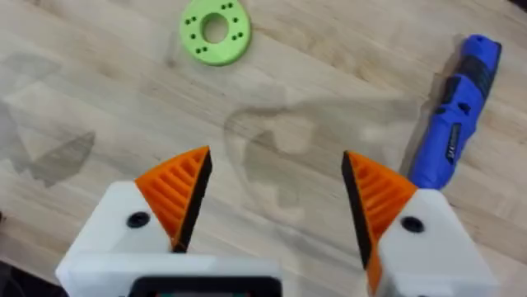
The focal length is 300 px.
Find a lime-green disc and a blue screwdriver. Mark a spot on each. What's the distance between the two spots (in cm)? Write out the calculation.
Lime-green disc: at (218, 54), depth ~ 38.7 cm
Blue screwdriver: at (450, 130), depth ~ 36.5 cm
Gap across the image ~ 30.2 cm
Depth gap = 38.7 - 36.5 = 2.2 cm
Total distance = sqrt(gap across the image**2 + depth gap**2) = sqrt(30.2**2 + 2.2**2) = 30.3 cm
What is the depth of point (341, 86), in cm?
40.4
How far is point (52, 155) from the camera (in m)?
0.432
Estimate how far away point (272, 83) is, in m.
0.408
